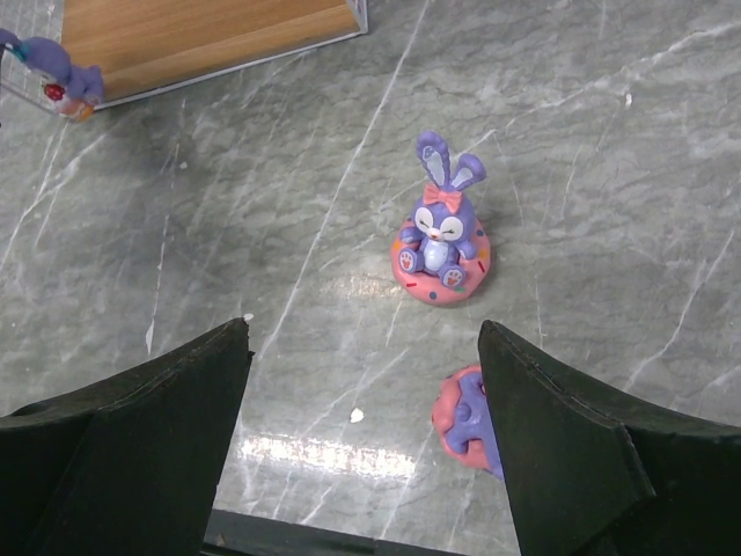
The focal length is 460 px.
Operator: Tell me the distance from the viewpoint to the purple bunny near (44, 57). Use m.
Robot: 0.332
Operator: Does the end effector need a leftward or rightward shift to align with the purple bunny near (44, 57)?
Robot: left
